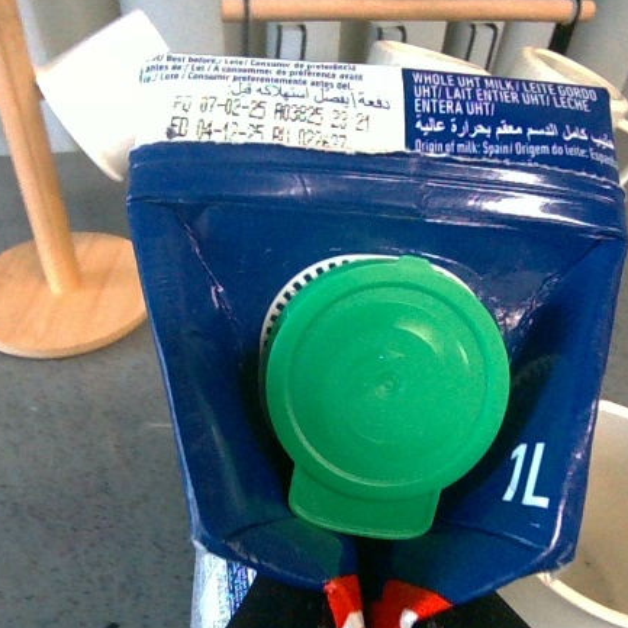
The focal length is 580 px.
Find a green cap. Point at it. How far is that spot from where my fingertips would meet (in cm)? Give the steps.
Where the fingertips would meet: pixel (333, 450), depth ≈ 10.2 cm
Green cap: pixel (380, 392), depth ≈ 7.0 cm
Forward = object depth − fingertip depth = 7.0 − 10.2 = -3.2 cm
Right of the fingertips ≈ 0.3 cm
Down from the fingertips ≈ -1.4 cm
Straight-line distance = √(forward² + right² + down²) = √((-3.2)² + 0.3² + (-1.4)²) = 3.5 cm
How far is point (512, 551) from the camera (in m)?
0.069
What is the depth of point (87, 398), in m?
0.334
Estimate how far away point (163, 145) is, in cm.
7.5
